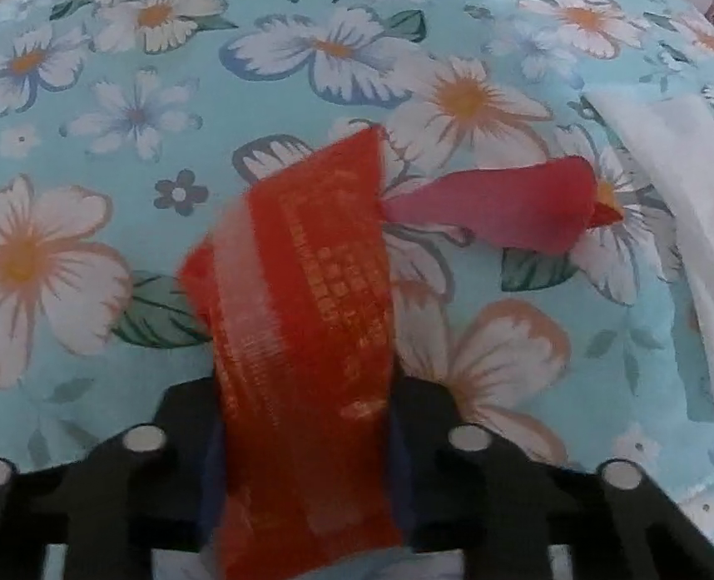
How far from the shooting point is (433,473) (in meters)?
0.08

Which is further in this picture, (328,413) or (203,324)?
(203,324)

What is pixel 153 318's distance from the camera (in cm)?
12.8

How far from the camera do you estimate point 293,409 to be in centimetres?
8.9

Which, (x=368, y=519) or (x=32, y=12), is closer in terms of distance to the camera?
(x=368, y=519)

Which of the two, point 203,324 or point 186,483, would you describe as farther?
point 203,324

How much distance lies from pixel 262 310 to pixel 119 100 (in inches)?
4.87

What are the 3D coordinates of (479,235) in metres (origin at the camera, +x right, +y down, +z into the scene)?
(0.036, -0.015, 0.147)

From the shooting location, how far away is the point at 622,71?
0.654ft

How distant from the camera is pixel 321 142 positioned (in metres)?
0.16

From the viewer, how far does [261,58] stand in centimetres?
17.9

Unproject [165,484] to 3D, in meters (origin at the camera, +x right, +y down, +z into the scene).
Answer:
(-0.028, 0.031, 0.071)

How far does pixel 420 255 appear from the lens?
0.14 meters

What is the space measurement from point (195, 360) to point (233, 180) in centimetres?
5.8

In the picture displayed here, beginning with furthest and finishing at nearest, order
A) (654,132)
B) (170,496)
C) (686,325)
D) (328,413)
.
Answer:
(654,132), (686,325), (328,413), (170,496)

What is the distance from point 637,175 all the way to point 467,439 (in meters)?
0.14

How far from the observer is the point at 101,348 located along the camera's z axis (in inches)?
4.79

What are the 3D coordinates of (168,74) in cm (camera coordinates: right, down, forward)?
(-7.1, -8.1, 17.2)

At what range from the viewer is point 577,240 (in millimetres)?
152

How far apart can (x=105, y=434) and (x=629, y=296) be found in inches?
6.05

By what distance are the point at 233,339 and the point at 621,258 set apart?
0.13 metres

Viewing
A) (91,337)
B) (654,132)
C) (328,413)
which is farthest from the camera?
(654,132)

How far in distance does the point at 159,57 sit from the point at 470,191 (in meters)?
0.13
